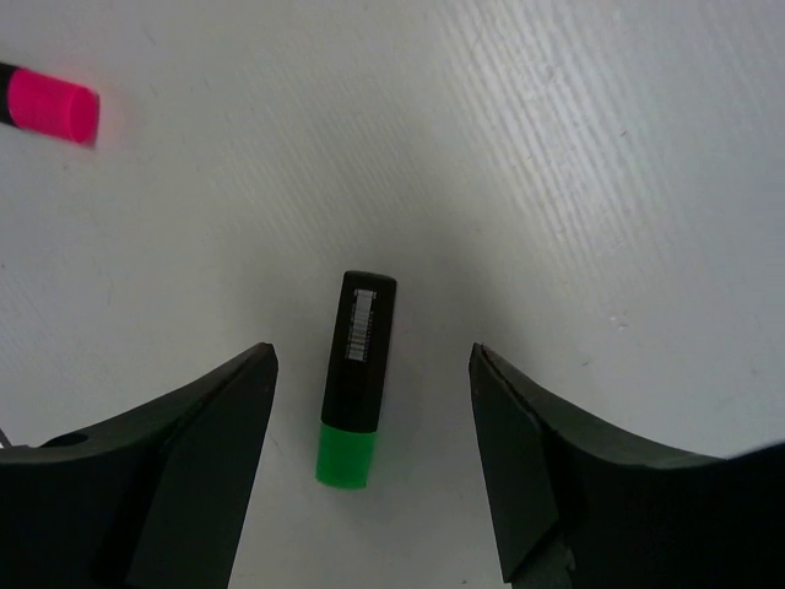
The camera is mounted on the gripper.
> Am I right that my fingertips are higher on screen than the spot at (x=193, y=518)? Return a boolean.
True
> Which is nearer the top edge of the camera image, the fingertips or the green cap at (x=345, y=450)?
The fingertips
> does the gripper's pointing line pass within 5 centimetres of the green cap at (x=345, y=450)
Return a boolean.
False
